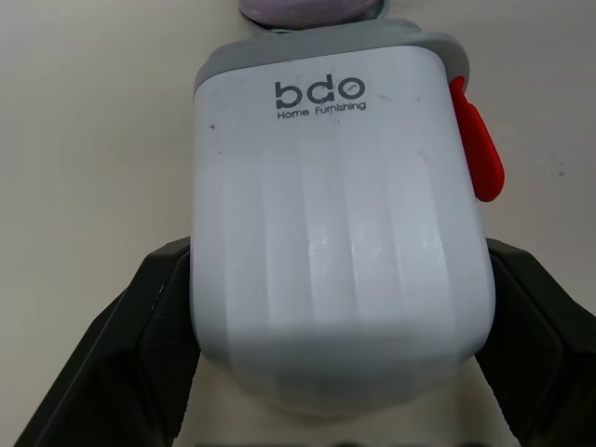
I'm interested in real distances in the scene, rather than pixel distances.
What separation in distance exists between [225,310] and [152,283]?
16 mm

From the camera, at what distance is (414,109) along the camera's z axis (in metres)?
0.074

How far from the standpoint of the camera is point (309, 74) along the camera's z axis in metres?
0.078

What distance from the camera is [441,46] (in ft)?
0.280

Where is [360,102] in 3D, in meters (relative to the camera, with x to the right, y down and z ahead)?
(0.013, -0.025, 0.075)

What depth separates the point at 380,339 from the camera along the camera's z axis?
0.062 metres

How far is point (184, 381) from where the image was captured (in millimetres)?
73

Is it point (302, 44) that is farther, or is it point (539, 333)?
point (302, 44)

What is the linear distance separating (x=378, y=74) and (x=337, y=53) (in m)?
0.011

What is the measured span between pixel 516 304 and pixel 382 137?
3.9 centimetres

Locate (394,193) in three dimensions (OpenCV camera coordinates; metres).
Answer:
(0.018, -0.006, 0.069)

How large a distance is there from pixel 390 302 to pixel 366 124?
35 millimetres

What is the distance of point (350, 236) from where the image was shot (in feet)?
0.219

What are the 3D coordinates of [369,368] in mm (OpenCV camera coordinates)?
(12, 25, 62)

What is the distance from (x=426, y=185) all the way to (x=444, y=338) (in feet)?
0.091

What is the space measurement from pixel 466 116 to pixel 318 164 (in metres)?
0.041

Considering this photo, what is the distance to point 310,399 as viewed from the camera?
6.6 centimetres

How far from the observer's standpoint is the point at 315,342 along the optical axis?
61mm

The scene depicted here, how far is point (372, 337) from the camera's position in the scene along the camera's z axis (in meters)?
0.062
